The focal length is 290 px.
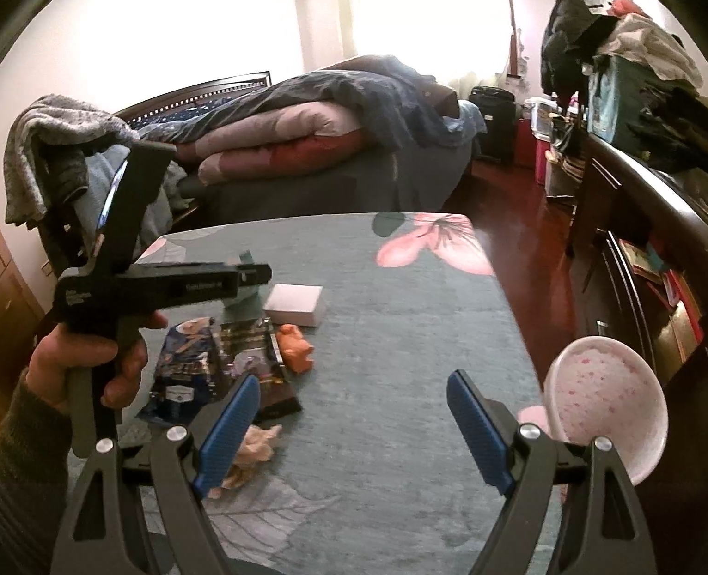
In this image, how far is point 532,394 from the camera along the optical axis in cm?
17.3

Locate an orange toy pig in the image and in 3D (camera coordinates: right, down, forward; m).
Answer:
[297, 346], at (-0.043, 0.045, 0.209)

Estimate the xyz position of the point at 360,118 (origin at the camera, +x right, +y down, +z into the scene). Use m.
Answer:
(0.013, -0.355, 0.520)

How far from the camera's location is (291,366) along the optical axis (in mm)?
208

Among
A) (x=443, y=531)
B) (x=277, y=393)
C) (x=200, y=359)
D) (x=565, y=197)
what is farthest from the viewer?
(x=565, y=197)

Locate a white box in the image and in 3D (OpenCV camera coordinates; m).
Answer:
(295, 305), at (-0.053, 0.016, 0.252)

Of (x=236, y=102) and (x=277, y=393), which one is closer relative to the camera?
(x=277, y=393)

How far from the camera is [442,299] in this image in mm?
264

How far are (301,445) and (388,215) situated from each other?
0.335 meters

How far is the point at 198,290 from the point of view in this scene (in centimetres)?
14.7

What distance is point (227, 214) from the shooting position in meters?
0.807

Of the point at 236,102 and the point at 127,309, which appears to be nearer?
the point at 127,309

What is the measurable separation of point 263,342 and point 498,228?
1512 mm

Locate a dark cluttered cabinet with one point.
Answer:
(653,222)

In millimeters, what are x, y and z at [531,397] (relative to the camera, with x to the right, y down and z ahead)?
(134, 82, 172)

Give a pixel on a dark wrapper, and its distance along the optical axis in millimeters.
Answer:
(260, 361), 195 millimeters

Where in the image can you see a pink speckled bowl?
(602,407)

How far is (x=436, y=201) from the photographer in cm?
112.1

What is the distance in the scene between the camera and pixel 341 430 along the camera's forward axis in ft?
0.577

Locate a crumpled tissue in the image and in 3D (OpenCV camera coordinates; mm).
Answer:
[251, 454], at (-60, 96, 136)

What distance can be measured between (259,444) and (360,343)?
0.121 m

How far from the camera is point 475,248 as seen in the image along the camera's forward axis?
0.328 m

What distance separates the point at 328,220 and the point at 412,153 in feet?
1.599
